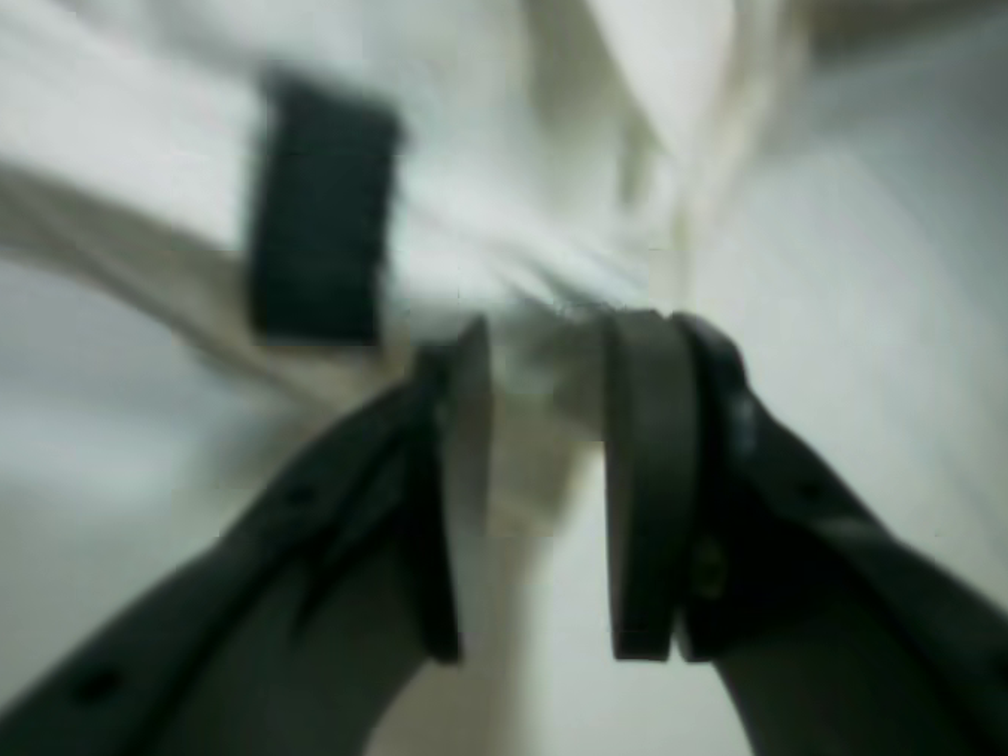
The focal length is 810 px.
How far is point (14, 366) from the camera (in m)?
0.160
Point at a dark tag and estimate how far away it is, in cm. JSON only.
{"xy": [325, 210], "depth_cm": 12.1}
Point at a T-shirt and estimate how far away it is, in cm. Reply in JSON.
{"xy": [474, 88], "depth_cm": 12.4}
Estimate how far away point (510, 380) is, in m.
0.124
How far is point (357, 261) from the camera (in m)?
0.121
